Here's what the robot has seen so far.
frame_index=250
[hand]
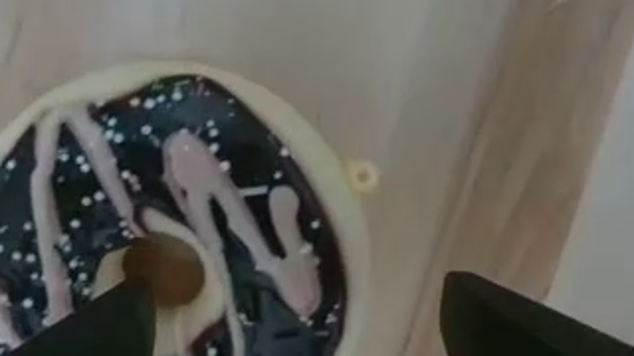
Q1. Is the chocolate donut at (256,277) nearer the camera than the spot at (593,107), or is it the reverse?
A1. chocolate donut at (256,277)

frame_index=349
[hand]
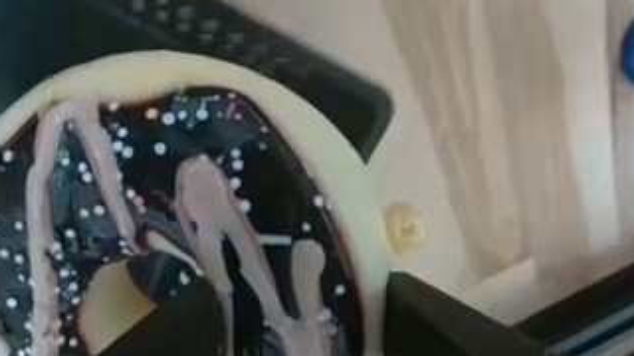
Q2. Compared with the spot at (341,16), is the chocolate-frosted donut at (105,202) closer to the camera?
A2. yes

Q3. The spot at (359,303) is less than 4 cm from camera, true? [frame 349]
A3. no

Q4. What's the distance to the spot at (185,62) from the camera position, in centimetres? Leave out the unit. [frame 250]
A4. 13.3

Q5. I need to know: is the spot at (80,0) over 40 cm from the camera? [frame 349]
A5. no

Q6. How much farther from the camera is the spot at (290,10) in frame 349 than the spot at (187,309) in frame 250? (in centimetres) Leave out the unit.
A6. 8.6

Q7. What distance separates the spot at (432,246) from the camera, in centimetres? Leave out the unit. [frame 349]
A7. 26.1

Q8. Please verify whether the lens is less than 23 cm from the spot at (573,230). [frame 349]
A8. no

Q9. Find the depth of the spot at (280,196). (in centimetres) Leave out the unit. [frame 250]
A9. 10.9

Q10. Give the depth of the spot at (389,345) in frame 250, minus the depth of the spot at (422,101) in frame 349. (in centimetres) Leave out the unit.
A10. -8.6

